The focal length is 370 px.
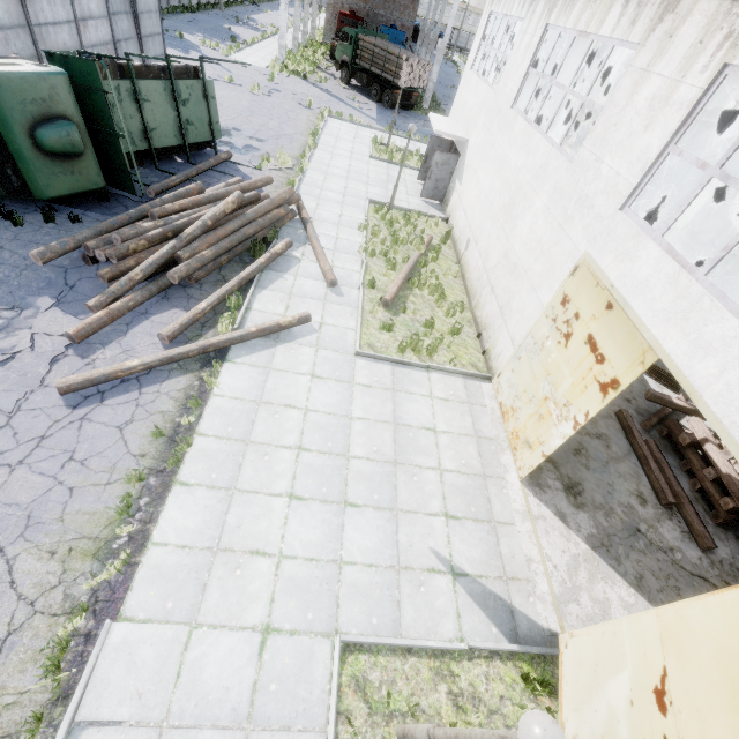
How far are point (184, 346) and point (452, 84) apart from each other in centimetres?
5677

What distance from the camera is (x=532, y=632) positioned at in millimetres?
6121

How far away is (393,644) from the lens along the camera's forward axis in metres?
5.45

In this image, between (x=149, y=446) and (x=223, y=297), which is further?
(x=223, y=297)

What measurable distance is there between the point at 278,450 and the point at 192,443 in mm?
1579

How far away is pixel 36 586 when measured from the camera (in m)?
5.06

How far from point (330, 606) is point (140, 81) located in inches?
653

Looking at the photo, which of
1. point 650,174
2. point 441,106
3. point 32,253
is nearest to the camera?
point 650,174

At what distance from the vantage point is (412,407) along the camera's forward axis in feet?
29.1

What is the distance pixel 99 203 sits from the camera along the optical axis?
11.6 meters

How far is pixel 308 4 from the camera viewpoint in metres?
38.1

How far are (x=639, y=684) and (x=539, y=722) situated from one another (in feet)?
10.00

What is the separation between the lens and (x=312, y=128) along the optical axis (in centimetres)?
2186

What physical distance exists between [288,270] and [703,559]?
40.8ft

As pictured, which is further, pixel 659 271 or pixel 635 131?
pixel 635 131

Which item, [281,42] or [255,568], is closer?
[255,568]

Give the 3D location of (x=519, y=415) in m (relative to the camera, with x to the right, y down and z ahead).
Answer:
(3.42, 1.04, 8.45)

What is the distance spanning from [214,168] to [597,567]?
712 inches

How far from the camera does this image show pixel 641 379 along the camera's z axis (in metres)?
11.8

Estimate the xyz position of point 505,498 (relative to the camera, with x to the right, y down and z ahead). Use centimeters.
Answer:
(284, 270, 775)

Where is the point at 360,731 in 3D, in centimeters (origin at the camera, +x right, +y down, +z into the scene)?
(-11, 473, 483)

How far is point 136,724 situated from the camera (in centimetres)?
442

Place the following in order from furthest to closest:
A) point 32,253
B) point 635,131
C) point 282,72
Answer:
point 282,72
point 32,253
point 635,131
